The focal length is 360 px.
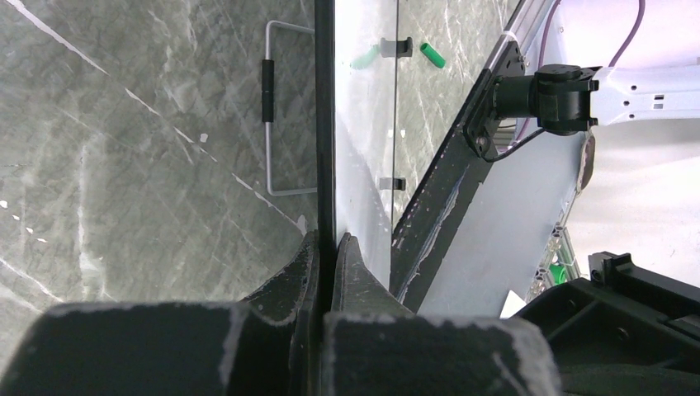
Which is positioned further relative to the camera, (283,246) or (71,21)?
(283,246)

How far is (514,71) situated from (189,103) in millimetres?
529

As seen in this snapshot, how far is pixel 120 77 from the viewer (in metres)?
0.24

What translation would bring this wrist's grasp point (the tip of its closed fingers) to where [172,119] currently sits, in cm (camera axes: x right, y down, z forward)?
(-12.7, -7.8, 11.7)

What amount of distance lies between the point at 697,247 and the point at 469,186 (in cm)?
131.7

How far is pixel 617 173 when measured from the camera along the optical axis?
4.024 ft

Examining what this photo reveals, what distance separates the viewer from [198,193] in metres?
0.29

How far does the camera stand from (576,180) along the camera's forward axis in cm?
93.3

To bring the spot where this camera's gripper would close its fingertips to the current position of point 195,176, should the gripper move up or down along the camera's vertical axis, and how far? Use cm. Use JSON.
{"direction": "up", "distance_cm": 3.6}

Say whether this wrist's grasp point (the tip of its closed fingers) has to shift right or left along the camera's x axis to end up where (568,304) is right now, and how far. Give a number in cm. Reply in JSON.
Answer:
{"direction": "right", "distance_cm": 12.1}

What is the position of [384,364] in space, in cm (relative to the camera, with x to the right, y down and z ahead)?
(0.3, 1.5, 3.2)

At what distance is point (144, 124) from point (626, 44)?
2.788 ft

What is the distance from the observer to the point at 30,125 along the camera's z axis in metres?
0.21

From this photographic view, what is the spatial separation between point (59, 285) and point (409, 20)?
0.42 metres

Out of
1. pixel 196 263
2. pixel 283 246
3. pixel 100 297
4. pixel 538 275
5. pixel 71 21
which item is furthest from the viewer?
pixel 538 275

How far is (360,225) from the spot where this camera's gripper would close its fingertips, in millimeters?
22

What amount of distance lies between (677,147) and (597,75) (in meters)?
0.89

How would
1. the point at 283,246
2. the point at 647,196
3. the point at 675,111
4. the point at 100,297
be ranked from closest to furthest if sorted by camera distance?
1. the point at 100,297
2. the point at 283,246
3. the point at 675,111
4. the point at 647,196

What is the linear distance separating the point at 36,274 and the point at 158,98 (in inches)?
5.54

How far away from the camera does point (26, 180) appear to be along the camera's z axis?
0.713ft

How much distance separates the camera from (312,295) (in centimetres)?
8.7

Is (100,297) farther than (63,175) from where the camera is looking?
Yes

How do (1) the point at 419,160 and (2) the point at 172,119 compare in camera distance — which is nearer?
(2) the point at 172,119

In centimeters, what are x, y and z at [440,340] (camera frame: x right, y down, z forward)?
(0.9, 1.3, 3.3)

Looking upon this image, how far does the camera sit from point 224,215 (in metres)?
0.31

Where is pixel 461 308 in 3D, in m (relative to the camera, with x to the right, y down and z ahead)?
(0.193, 0.186, 0.611)

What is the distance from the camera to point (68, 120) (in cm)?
22.7
